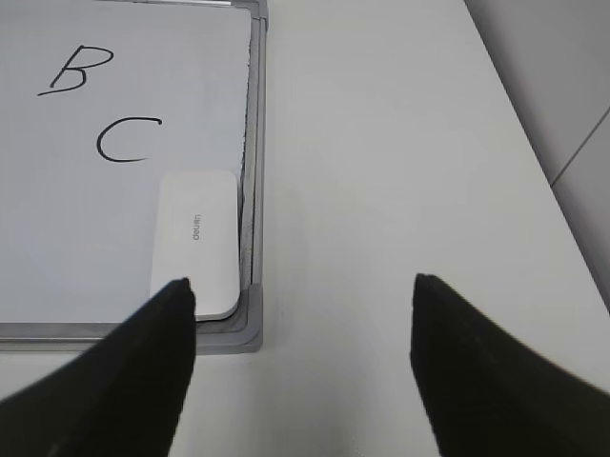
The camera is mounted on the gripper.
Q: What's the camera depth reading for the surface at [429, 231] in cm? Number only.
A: 38.8
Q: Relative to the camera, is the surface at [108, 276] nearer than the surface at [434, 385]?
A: nope
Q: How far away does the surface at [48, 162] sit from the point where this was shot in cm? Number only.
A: 40.2
